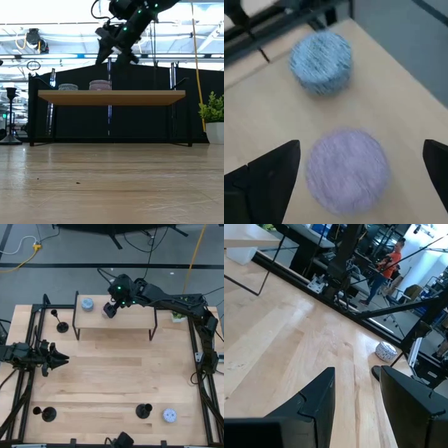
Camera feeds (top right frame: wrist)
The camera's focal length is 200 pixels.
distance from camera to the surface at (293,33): 465 millimetres
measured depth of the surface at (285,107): 215 millimetres
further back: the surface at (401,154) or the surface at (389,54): the surface at (389,54)
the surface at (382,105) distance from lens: 199 millimetres
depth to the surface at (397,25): 1508 millimetres
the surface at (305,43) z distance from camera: 193 millimetres
